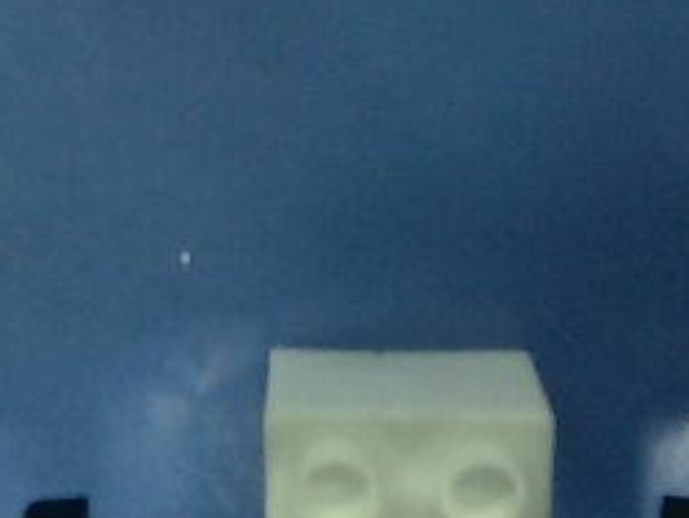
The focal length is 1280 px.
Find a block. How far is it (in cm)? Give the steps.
Location: (409, 458)
Endpoints: (268, 511), (549, 511)
Apparent size = 549 − 268 = 281 px
True size ≈ 3.2 cm
Depth = focal length × true size / apparent size = 1280 × 3.2 / 281 = 14.6 cm
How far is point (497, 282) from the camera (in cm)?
16.3
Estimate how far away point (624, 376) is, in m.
0.164
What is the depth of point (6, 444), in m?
0.171
